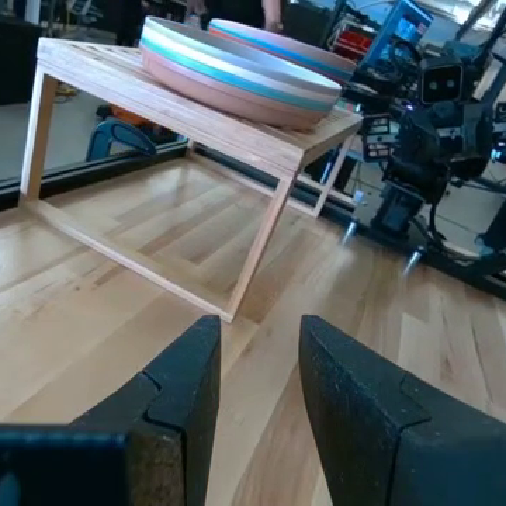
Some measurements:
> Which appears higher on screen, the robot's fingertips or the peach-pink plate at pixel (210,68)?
the peach-pink plate at pixel (210,68)
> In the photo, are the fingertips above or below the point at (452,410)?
above
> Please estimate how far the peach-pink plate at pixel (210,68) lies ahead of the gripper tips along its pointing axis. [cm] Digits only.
26.6
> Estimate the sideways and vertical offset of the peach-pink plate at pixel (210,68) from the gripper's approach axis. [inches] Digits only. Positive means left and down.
(+0.8, -2.8)
